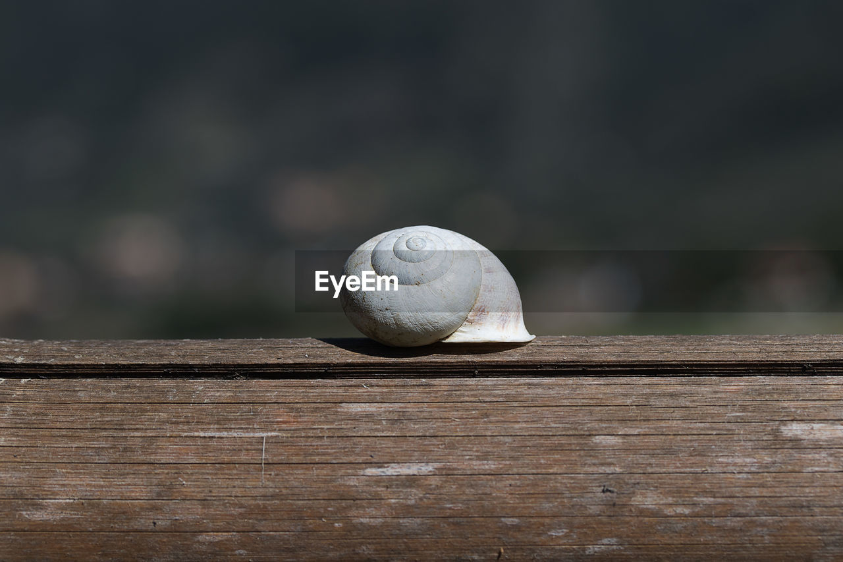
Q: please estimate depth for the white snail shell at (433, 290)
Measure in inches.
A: Maybe 4.5 in.
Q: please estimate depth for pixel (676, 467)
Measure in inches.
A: Maybe 4.0 in.
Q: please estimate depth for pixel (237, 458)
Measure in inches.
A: Maybe 4.0 in.
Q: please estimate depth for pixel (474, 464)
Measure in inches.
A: Maybe 4.0 in.
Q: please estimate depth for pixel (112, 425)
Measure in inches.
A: Maybe 4.2 in.
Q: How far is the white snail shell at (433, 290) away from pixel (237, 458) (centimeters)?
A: approx 3.8 cm
